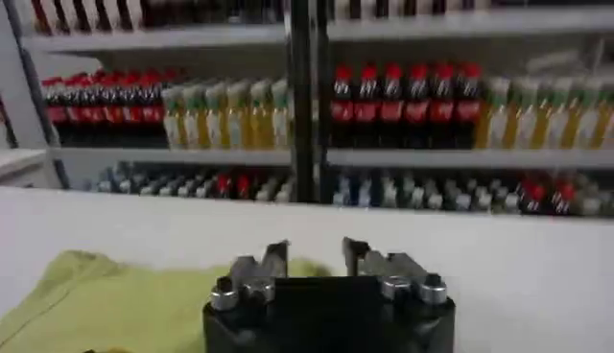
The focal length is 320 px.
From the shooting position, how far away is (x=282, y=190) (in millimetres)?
1109

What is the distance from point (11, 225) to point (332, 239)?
1.480 ft

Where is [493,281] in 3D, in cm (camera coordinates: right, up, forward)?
(18.1, -9.8, 31.2)

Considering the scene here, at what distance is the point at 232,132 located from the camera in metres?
1.006

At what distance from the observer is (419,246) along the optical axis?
1.224 feet

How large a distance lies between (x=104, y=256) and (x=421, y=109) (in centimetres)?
83.5

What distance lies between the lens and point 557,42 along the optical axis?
107.9 centimetres

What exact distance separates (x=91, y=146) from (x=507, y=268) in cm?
123.2

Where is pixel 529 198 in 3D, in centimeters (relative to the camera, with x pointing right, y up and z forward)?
(64.5, -4.5, 93.2)

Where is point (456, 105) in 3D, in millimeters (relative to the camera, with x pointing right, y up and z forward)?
(410, 217, 893)

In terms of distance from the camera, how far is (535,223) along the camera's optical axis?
1.358ft

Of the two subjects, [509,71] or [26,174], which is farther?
[509,71]

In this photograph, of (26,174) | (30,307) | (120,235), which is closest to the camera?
(30,307)

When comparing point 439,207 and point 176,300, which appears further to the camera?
point 439,207

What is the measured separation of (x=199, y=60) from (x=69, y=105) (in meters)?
0.470

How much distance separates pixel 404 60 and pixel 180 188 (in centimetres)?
92.2

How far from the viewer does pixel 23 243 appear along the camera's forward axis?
0.398 meters

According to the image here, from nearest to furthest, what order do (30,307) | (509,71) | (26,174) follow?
(30,307) < (26,174) < (509,71)

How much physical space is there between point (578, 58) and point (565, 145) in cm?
44.6

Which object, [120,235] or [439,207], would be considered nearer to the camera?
[120,235]

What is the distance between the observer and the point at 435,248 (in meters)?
0.366

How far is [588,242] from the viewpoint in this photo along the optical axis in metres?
0.371

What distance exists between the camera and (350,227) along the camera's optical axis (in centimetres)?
41.5
